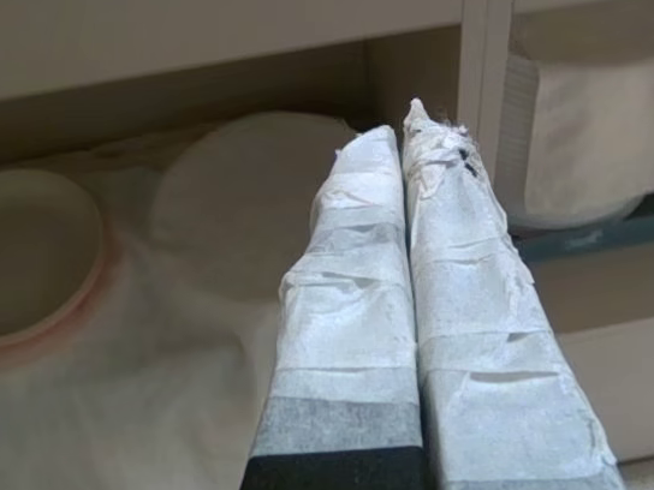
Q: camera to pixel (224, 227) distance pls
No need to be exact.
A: ~75 cm
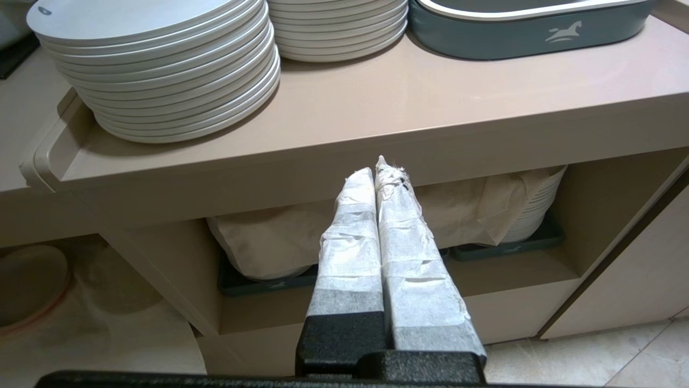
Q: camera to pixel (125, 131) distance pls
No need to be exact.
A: ~38 cm
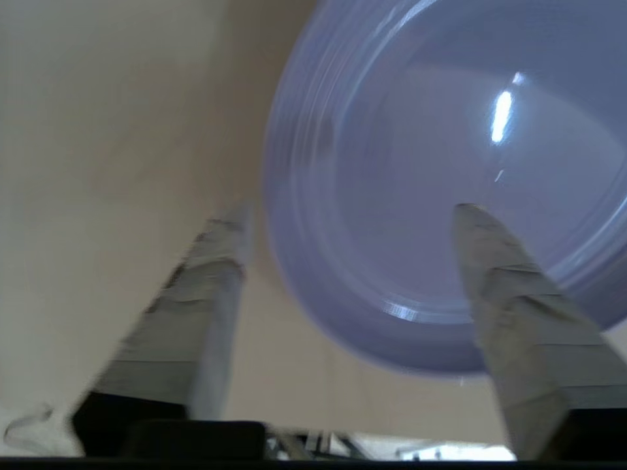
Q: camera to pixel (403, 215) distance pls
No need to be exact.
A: ~18 cm
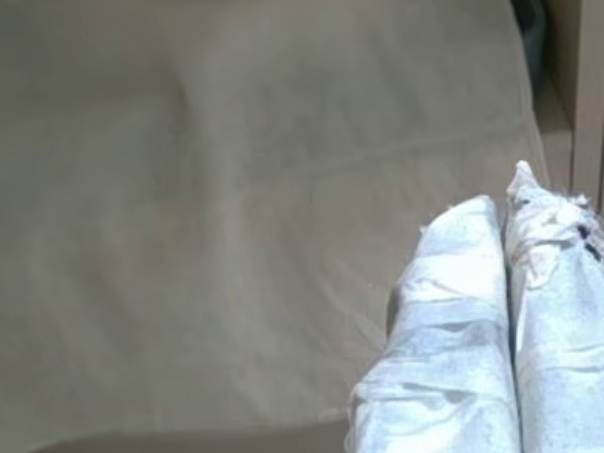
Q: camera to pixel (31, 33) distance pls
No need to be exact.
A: ~49 cm
